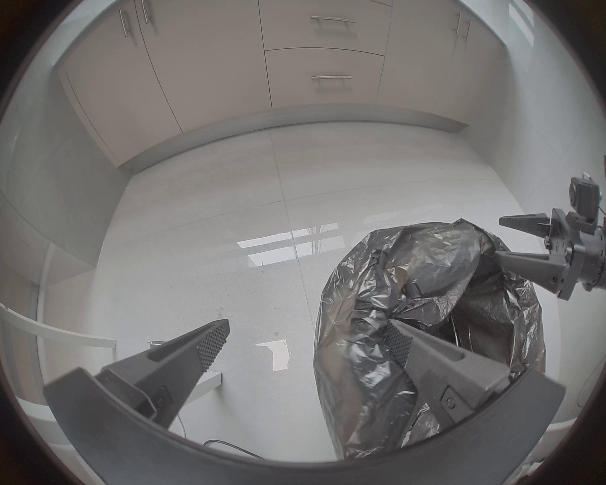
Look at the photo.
Please report the distance between the lens and the spot at (386, 145).
575 millimeters
How much distance separates the camera from the spot at (262, 120)?
589 millimeters
What's the distance to the spot at (175, 261) from the camera position?
363 millimeters
How far is the spot at (246, 363) from where the picture was taken?
261 millimeters
